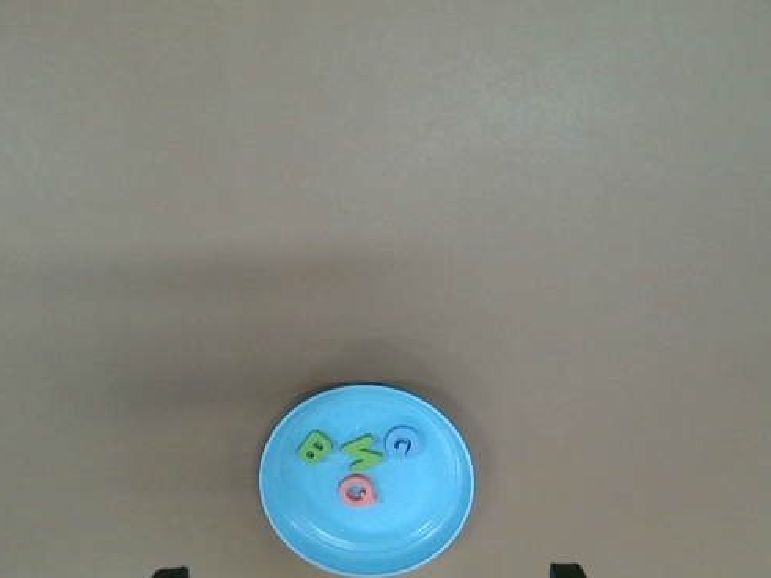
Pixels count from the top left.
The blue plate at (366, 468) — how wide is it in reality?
197 millimetres
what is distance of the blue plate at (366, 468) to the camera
570 millimetres
